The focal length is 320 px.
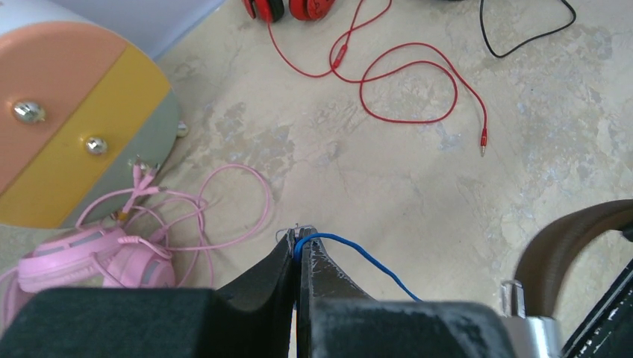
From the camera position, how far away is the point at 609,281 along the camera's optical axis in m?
0.368

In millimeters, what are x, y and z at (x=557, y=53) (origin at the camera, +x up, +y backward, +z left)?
(185, -456, -340)

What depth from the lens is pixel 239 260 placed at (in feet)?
1.413

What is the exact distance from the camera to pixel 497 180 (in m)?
0.417

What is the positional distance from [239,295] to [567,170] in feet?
1.563

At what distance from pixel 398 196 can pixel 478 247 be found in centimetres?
11.5

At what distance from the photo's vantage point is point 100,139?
0.349 metres

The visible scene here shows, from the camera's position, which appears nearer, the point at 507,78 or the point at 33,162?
the point at 33,162

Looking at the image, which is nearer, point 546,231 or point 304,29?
point 546,231

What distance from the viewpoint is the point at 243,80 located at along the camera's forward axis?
51.3 cm

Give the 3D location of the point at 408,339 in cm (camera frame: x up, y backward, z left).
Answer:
(-1.5, -3.1, -0.9)

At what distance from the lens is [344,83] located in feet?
1.596

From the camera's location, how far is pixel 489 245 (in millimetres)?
395

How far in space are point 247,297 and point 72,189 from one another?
39.0 cm

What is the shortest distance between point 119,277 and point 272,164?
0.754 feet

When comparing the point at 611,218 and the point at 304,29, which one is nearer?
the point at 611,218

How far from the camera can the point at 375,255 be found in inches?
16.14
